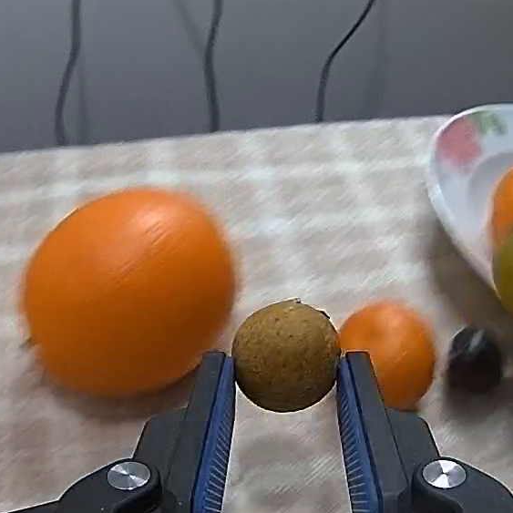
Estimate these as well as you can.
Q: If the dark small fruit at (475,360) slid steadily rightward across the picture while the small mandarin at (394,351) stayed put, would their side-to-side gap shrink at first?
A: no
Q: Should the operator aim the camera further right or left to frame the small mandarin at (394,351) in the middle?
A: right
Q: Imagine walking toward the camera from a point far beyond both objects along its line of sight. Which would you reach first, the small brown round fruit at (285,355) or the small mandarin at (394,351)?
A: the small mandarin
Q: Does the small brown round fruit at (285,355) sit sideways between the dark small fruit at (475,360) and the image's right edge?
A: no
